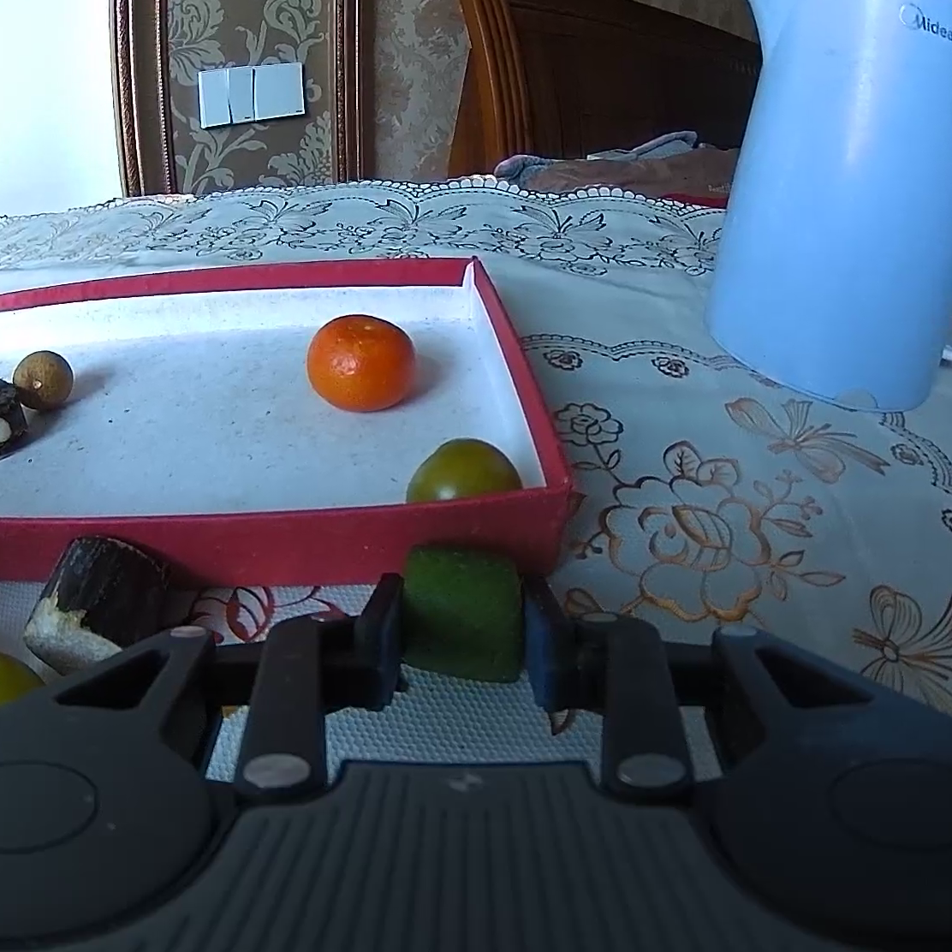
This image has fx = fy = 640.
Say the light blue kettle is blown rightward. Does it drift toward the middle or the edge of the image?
The edge
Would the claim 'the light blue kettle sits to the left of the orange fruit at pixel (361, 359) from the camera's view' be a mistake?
Yes
